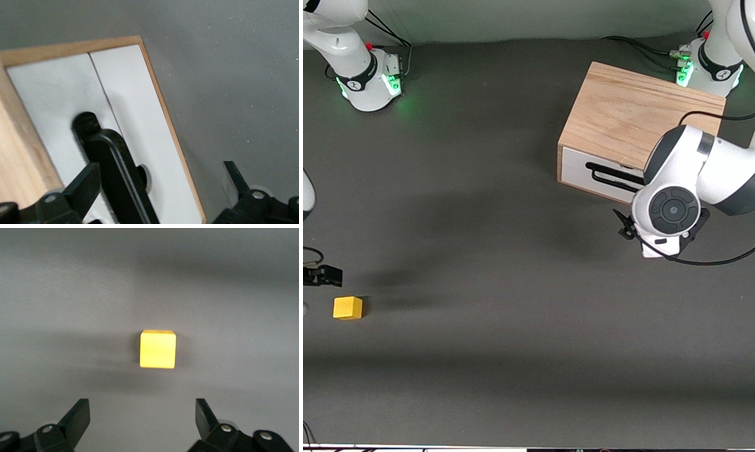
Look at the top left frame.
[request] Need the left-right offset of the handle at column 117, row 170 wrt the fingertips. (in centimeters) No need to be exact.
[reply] left by 4 cm
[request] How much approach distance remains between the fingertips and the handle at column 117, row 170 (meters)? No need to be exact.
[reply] around 0.02 m
